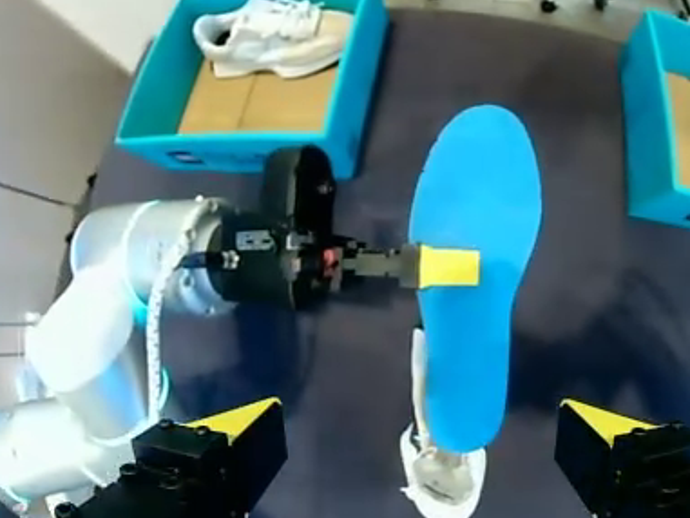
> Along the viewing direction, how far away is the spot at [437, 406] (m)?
approx. 0.255 m
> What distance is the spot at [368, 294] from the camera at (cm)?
approx. 52.4 cm
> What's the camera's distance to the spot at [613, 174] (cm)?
approx. 45.0 cm
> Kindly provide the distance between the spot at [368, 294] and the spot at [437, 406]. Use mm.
approx. 277 mm
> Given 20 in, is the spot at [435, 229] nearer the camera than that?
yep
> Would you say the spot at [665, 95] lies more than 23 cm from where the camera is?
yep
